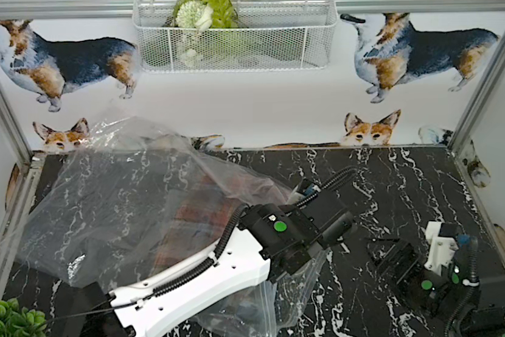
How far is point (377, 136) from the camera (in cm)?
126.1
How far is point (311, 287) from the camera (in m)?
0.97
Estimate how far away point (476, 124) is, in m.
1.19
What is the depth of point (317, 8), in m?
0.94
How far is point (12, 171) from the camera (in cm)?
122.1
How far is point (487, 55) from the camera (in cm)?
106.9
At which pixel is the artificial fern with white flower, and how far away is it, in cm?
(202, 19), 82.8 cm
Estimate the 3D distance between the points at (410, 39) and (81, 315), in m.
0.94
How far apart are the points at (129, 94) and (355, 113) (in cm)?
58.8
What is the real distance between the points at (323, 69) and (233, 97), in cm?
27.4
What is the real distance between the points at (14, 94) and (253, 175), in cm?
61.9
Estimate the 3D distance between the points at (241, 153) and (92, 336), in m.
0.80
